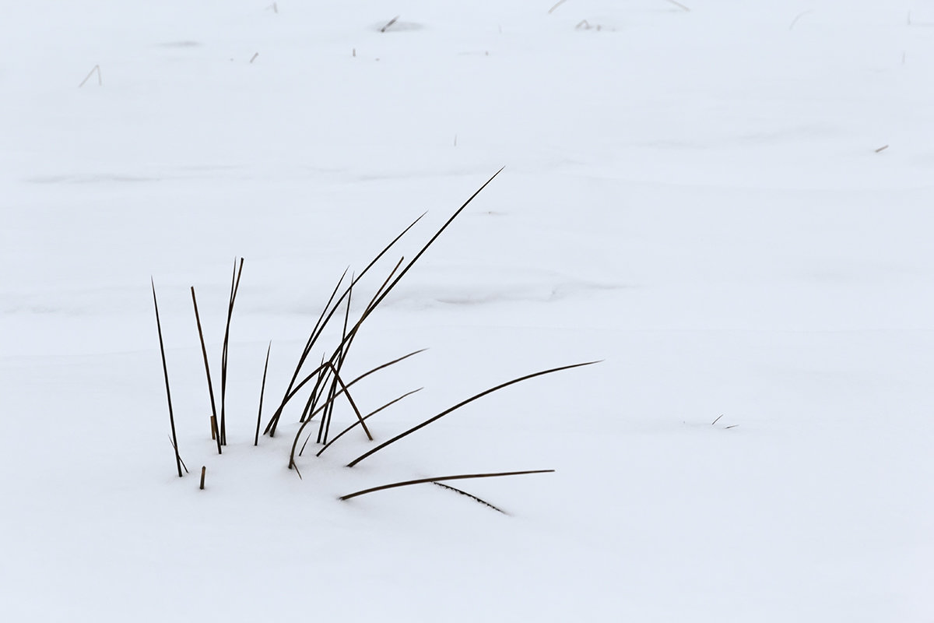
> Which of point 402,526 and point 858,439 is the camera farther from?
point 858,439
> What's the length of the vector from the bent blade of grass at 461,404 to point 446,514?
0.092 m
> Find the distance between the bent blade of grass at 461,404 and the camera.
0.746 m
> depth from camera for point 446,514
0.791 m
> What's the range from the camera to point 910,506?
0.829 m
